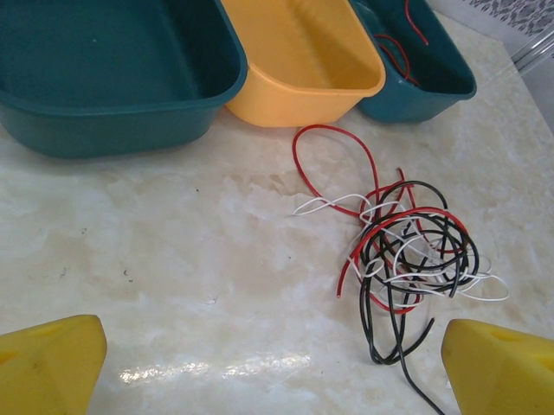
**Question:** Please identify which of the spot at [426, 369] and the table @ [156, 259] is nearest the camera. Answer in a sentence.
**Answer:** The nearer one is the table @ [156, 259].

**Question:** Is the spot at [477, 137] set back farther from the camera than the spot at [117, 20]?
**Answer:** Yes.

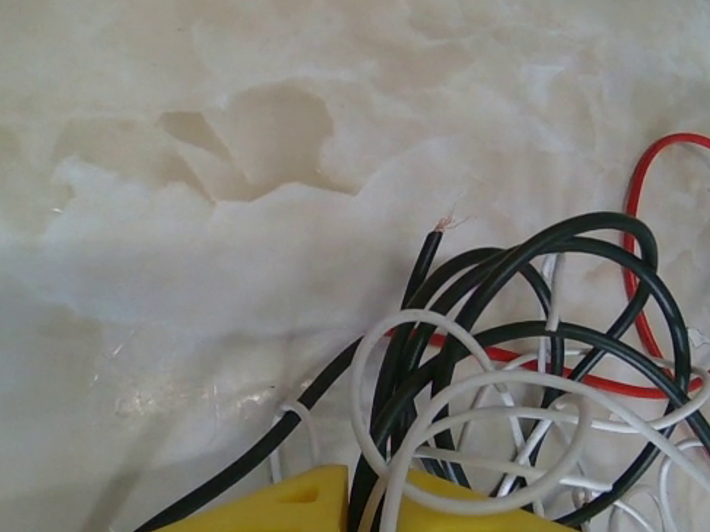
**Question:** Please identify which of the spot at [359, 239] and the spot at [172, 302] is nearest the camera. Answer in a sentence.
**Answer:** The nearer one is the spot at [172, 302].

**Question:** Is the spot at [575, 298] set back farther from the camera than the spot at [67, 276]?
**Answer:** Yes.

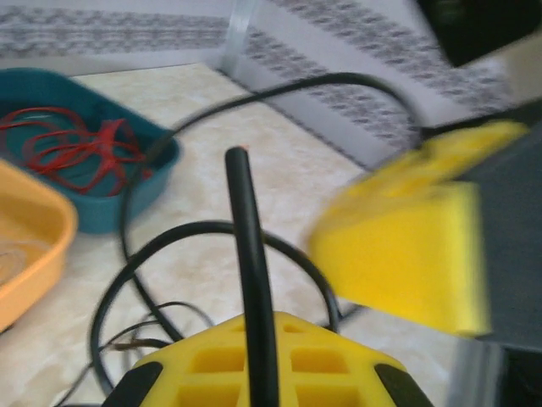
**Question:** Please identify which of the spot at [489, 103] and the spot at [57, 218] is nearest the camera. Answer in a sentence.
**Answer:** The nearer one is the spot at [57, 218].

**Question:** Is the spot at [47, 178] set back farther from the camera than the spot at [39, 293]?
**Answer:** Yes.

